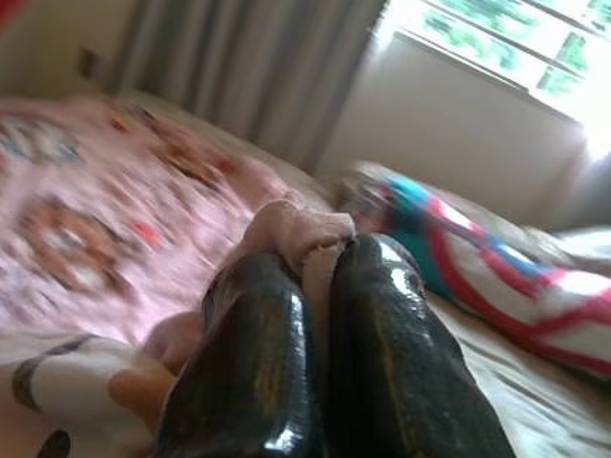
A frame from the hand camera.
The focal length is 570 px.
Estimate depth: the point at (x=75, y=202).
90cm
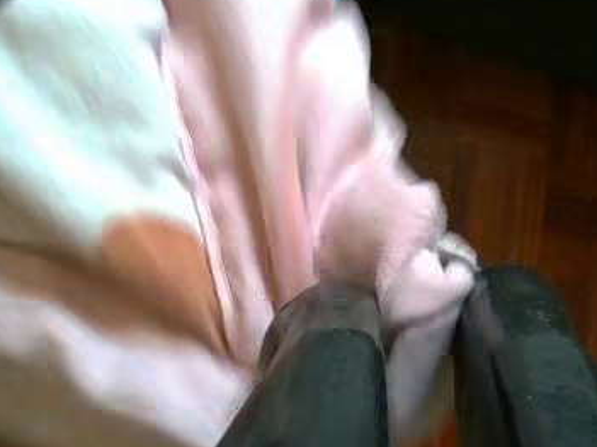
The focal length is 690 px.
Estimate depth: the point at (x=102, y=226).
10cm
